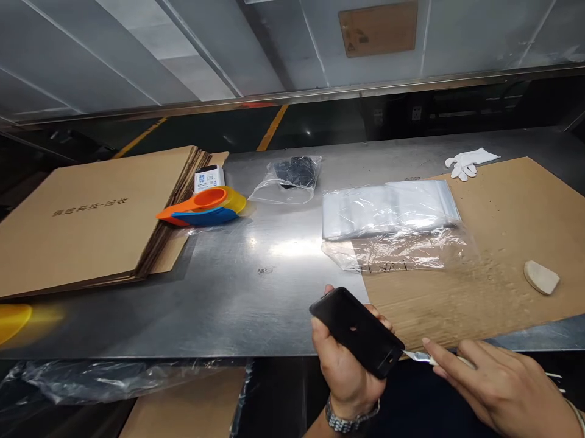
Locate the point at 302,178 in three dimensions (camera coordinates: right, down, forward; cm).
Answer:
(2.4, -13.5, 51.4)

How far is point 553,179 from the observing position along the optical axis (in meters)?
0.267

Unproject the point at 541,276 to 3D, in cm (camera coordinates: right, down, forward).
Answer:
(40.6, 13.5, 19.8)

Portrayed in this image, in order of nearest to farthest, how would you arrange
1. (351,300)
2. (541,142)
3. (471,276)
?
(351,300) → (471,276) → (541,142)

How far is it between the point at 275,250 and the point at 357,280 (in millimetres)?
210

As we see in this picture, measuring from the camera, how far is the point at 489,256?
26.3 cm

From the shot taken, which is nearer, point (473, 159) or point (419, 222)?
point (419, 222)

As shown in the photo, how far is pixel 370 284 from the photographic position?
1.129 feet

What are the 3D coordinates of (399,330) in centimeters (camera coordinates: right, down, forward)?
(16.5, 24.6, 27.9)

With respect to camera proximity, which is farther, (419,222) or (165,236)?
(165,236)

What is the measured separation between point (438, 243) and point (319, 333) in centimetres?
29.0

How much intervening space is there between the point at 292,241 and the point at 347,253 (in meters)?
0.139

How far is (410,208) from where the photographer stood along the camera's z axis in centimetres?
35.5

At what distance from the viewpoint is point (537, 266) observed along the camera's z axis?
20.7cm

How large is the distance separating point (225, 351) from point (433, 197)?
54.9cm

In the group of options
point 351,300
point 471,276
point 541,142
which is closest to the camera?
point 351,300

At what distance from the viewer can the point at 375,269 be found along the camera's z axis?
35.1cm

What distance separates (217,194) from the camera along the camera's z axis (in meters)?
0.606

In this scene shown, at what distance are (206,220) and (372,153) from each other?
50.3 cm

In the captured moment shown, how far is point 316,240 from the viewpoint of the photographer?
455mm

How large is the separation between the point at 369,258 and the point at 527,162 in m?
0.532

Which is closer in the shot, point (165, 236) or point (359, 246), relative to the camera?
point (359, 246)

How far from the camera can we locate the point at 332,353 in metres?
0.190
